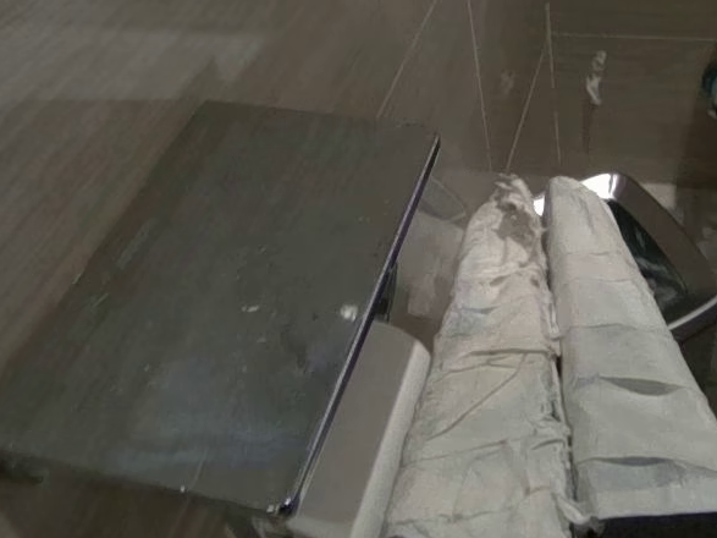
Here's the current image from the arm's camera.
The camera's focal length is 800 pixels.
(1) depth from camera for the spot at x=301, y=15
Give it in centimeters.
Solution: ~39.6 centimeters
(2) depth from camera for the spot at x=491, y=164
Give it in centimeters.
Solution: ~82.3 centimeters
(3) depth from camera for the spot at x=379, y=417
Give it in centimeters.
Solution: ~32.9 centimeters
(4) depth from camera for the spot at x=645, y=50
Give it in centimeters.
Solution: ~107.7 centimeters
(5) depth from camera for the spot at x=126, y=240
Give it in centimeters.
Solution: ~29.4 centimeters
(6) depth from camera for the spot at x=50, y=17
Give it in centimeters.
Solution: ~25.2 centimeters
